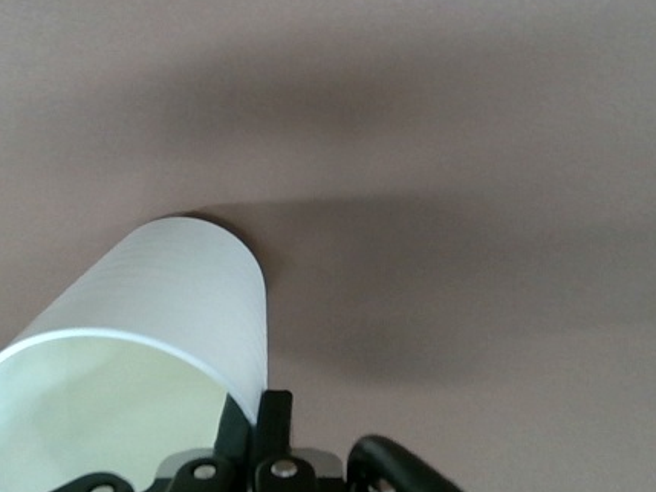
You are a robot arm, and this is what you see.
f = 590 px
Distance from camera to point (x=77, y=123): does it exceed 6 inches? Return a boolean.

true

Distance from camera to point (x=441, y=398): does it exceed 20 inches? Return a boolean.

false

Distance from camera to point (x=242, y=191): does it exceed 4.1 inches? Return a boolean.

true

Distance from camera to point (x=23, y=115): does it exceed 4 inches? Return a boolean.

true

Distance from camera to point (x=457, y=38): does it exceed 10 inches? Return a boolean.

false

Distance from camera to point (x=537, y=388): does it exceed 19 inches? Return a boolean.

false

